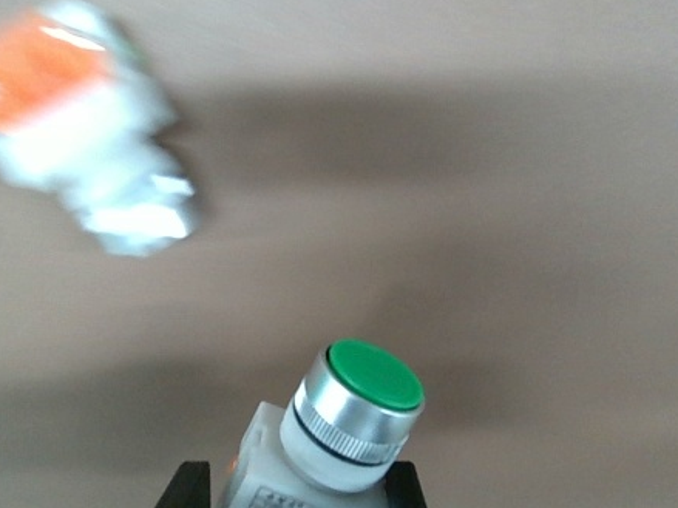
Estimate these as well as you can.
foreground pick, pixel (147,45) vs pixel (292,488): pixel (292,488)
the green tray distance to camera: not in the image
